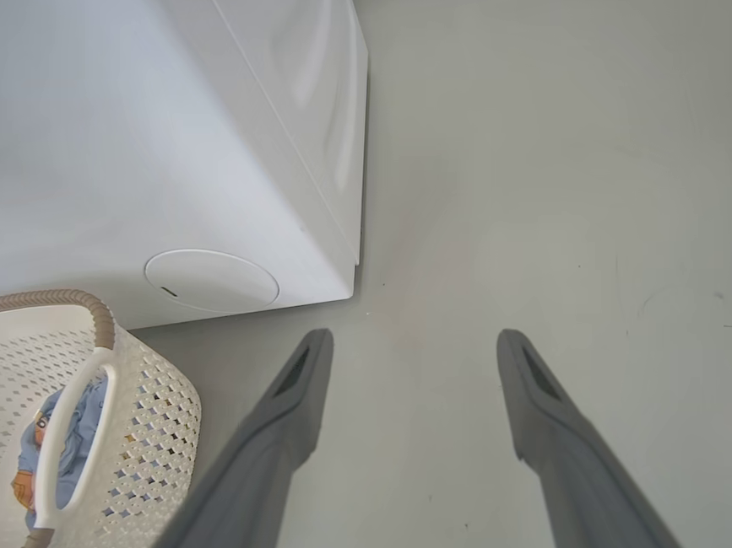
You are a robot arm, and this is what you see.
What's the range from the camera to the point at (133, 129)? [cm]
22.2
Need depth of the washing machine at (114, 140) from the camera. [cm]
22.9
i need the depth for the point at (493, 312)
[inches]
13.7
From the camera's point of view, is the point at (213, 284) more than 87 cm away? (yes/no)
No
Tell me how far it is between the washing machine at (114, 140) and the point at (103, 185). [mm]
43
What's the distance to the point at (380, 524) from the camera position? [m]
0.296
